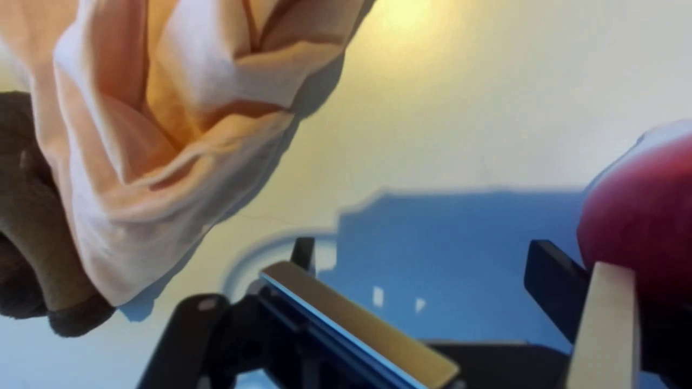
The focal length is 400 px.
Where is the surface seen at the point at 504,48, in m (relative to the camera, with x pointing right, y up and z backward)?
(0.066, 0.063, -0.169)

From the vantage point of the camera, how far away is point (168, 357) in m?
0.08

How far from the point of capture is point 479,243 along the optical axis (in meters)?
0.19

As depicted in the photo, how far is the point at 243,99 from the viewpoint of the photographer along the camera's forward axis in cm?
16.0

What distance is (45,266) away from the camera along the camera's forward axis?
0.646 ft

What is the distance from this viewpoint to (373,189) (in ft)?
0.65

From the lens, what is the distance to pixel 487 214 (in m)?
0.19

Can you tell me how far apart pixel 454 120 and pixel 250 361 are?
13.2 cm

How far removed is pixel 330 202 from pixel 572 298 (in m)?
0.12

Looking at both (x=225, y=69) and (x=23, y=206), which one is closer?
(x=225, y=69)

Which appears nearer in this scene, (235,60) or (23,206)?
(235,60)

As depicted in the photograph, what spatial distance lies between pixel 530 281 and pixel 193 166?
0.465 feet

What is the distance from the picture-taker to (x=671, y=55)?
0.16 m

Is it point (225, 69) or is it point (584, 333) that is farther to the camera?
point (225, 69)

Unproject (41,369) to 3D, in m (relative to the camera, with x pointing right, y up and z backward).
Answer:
(-0.222, -0.126, -0.287)

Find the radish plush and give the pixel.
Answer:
[643, 221]

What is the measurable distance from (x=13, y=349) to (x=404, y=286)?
11.56 inches

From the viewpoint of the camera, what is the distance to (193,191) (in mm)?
171
